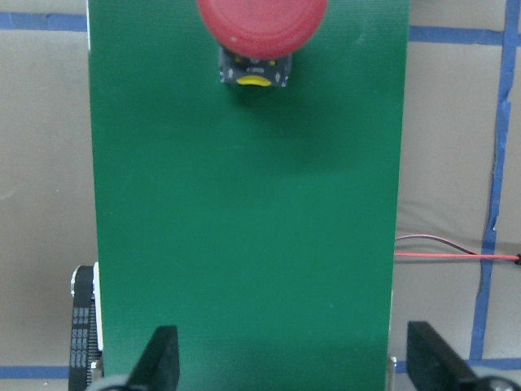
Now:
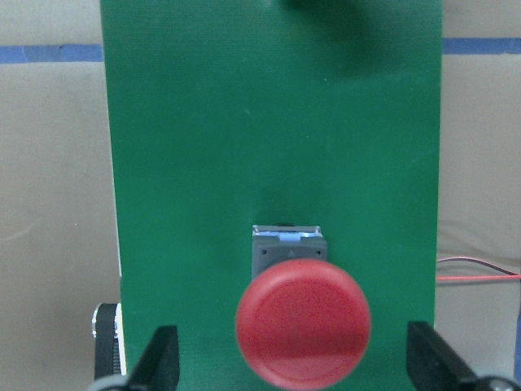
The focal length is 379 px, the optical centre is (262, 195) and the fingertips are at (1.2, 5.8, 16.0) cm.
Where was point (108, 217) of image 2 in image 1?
[88, 185]
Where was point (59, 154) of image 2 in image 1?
[44, 121]
